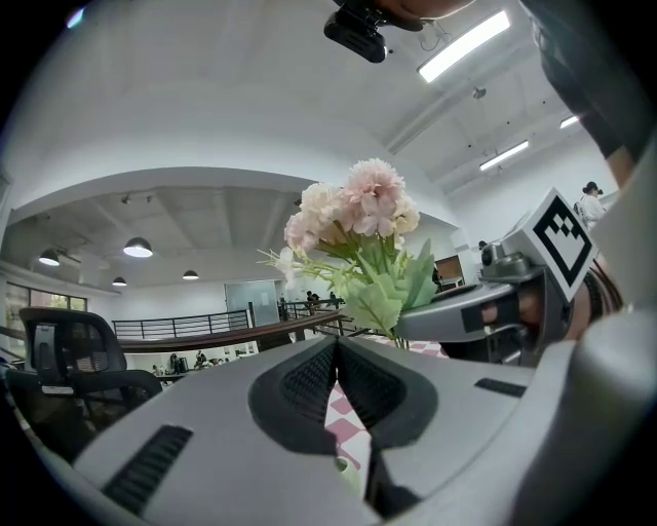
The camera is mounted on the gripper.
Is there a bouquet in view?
Yes
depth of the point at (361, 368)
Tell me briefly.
Around 0.08 metres.
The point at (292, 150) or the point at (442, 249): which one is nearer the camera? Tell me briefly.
The point at (292, 150).
